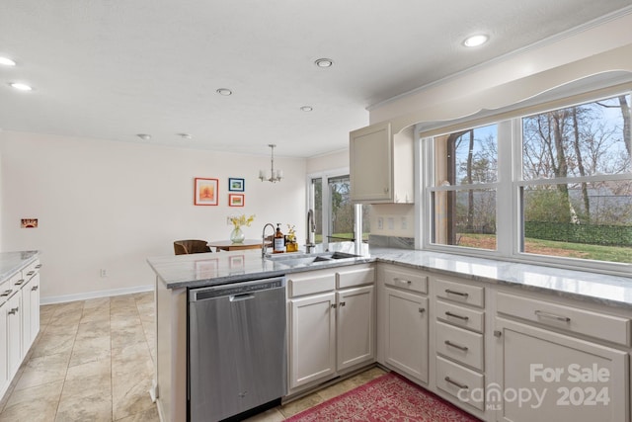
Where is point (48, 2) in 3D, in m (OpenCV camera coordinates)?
(-1.40, -1.09, 1.66)

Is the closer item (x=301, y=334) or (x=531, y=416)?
(x=531, y=416)

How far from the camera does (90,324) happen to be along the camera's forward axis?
360 cm

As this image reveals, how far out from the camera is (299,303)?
83.4 inches

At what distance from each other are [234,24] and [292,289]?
65.6 inches

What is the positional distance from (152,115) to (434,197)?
3.17 metres

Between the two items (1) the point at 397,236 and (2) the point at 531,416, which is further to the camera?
(1) the point at 397,236

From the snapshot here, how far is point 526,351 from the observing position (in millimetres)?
1662

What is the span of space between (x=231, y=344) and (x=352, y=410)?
0.91 meters

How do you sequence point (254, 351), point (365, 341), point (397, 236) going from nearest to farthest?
1. point (254, 351)
2. point (365, 341)
3. point (397, 236)

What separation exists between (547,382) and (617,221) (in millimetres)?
1101

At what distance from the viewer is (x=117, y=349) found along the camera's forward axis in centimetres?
297

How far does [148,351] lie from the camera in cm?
293

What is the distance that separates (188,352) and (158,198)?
4029mm

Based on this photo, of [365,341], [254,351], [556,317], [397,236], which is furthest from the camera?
[397,236]

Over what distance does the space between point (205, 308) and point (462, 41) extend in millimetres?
2284

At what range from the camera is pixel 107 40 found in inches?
79.3

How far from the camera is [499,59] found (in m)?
2.27

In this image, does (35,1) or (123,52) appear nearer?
(35,1)

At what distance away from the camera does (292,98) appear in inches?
121

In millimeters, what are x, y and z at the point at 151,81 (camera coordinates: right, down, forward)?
(-1381, -1087, 2656)

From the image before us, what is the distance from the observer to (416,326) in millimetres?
2234

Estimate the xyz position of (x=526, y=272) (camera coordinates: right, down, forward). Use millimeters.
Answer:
(1309, 380, 1963)
